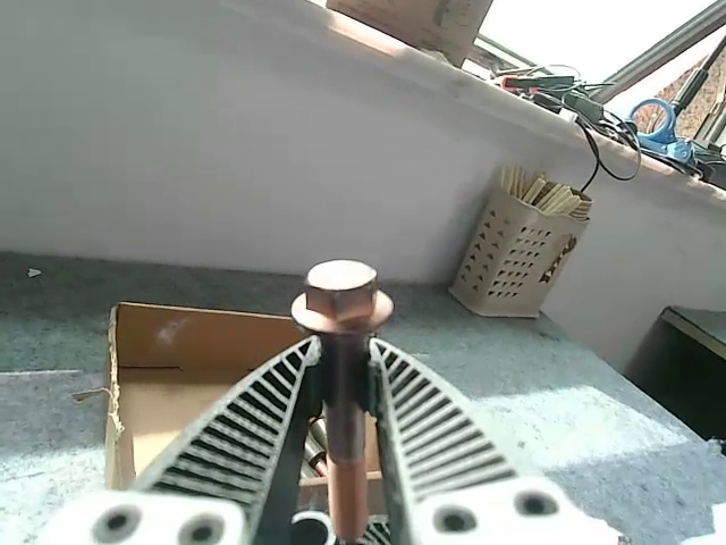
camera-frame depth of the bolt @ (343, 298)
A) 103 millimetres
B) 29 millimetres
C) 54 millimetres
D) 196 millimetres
A
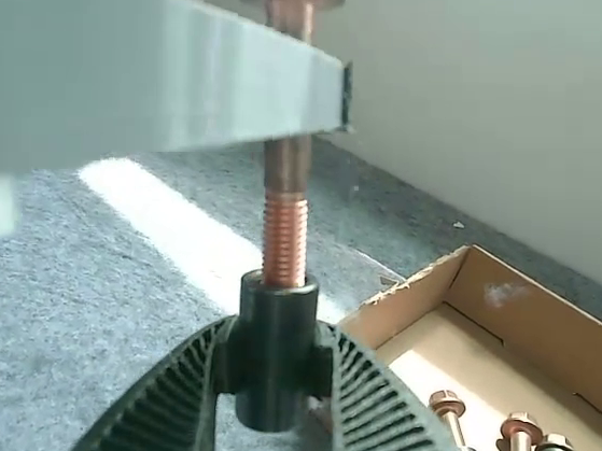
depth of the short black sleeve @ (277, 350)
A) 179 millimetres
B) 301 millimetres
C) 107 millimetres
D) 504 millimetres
C
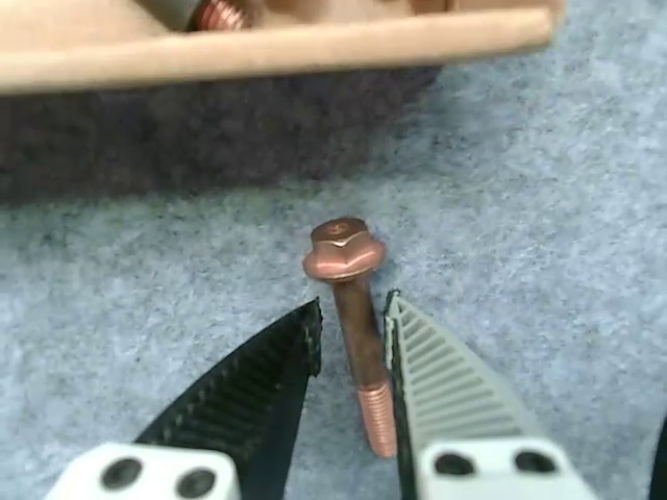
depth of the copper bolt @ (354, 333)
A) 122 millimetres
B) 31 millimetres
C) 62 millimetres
A
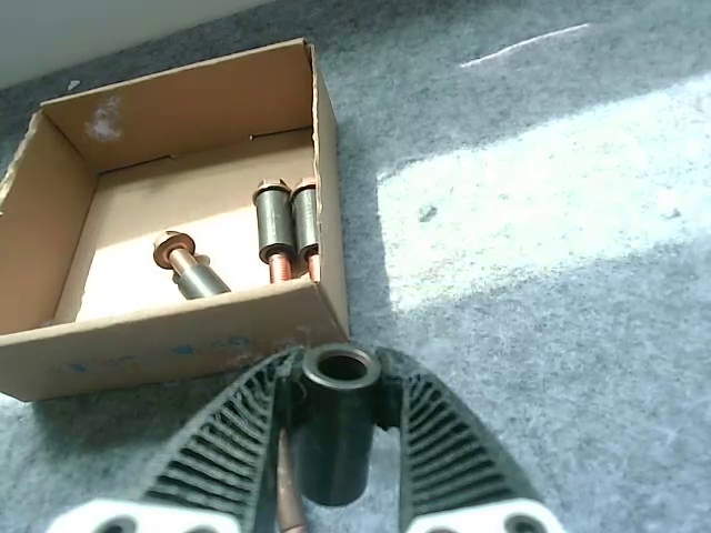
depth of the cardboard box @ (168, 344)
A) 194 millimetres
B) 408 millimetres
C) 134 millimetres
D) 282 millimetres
A
